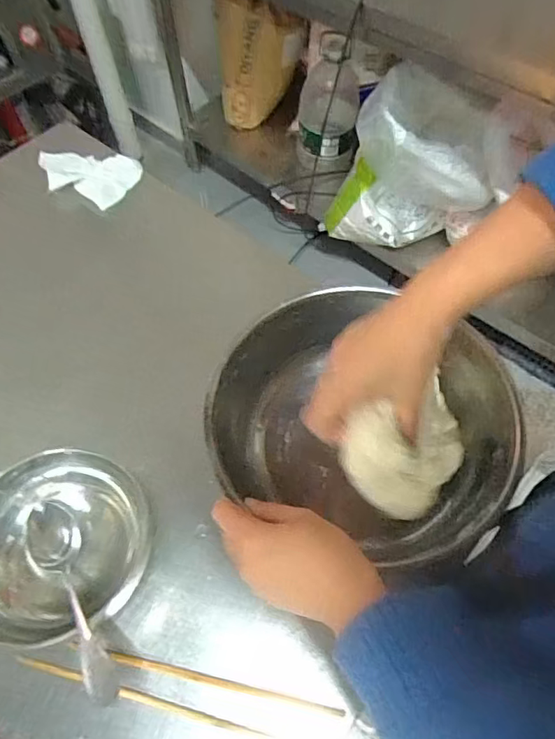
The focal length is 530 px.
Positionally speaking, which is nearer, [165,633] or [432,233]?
[165,633]

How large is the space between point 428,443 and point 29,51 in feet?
4.738

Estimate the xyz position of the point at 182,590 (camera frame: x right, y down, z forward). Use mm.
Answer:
(-81, 190, 451)

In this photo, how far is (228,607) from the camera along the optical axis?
1.462ft

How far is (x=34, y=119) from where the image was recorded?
5.470 feet

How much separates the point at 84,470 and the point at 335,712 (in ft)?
0.919

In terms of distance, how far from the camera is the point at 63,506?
1.527 feet

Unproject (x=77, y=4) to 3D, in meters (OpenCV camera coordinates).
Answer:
(-0.567, -1.035, 1.488)

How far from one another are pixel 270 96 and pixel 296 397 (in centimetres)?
135.8

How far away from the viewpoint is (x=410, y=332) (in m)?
0.356

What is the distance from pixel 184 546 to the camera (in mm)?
472

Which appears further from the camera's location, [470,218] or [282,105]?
[282,105]

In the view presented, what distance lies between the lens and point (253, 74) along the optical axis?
1521 millimetres

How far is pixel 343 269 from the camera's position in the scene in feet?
5.213

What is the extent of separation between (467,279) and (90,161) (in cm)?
59.1

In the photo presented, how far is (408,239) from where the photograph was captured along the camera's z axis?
4.340 feet

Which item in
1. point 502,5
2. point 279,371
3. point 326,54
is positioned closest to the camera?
point 279,371

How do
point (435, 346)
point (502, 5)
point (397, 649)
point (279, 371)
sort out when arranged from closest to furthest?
1. point (397, 649)
2. point (435, 346)
3. point (279, 371)
4. point (502, 5)

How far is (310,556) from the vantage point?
1.143ft

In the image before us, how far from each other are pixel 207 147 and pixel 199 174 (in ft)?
0.678

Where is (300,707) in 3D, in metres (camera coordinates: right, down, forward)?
(0.018, 0.260, 0.403)

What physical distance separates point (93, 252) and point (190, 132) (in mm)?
1163

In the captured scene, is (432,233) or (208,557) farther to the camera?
(432,233)
